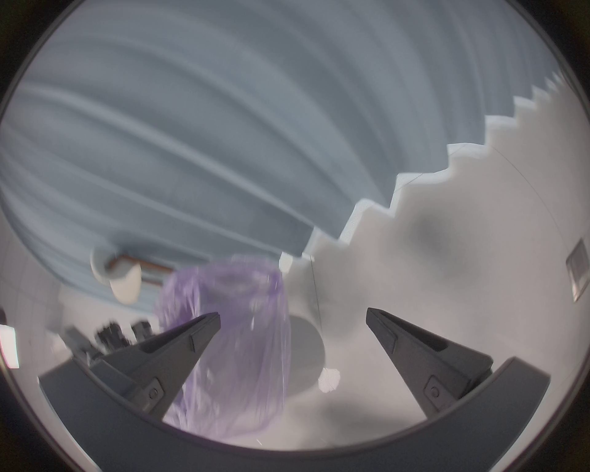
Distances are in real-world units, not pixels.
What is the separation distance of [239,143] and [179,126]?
12.8 centimetres

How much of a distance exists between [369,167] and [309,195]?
0.180 metres

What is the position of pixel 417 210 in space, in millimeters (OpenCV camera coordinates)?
(374, -78, 406)

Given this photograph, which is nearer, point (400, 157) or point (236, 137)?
point (236, 137)

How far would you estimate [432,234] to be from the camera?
0.355 m

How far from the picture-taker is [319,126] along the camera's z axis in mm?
281

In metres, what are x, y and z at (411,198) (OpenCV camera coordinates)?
(0.374, -0.122, 0.431)

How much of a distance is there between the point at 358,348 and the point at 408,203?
0.474 m

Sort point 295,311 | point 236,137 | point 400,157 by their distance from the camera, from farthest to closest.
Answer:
point 295,311
point 400,157
point 236,137

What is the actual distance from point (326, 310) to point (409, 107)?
618 millimetres

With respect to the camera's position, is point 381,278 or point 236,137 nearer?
point 236,137

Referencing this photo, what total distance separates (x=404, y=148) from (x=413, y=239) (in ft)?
0.850

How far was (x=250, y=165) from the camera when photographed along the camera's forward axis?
33.2 centimetres

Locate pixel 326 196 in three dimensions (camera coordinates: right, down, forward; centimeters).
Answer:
(10.1, -12.4, 48.1)

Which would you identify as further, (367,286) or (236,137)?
(367,286)

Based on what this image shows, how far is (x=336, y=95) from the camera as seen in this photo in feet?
0.795

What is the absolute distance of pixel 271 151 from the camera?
345 mm

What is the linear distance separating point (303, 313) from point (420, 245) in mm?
480

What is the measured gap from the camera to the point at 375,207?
52.4 centimetres

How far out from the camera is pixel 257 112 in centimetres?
28.5

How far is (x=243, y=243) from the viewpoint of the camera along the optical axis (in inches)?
24.66

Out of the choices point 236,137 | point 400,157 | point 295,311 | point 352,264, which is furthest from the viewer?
point 295,311

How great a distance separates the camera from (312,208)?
1.533 feet
